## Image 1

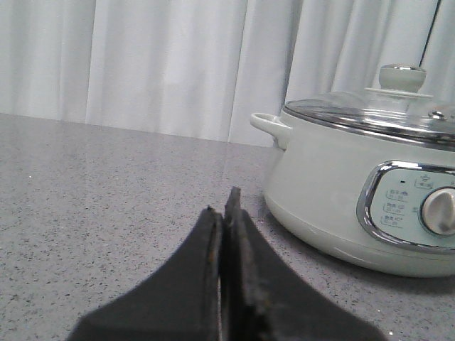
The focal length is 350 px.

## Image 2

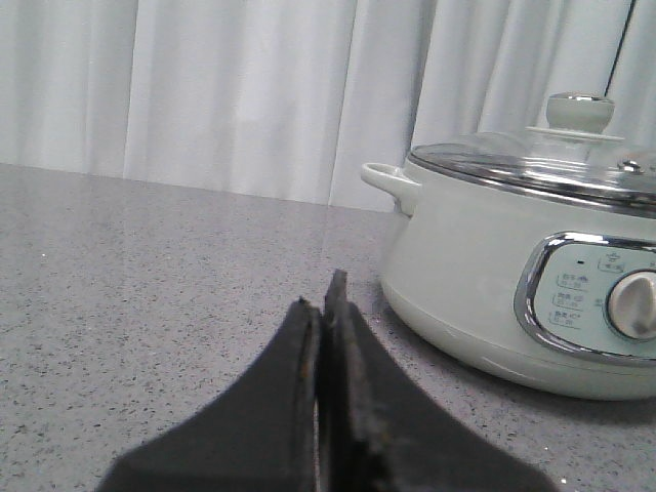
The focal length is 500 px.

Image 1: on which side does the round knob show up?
right
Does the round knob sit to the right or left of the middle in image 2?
right
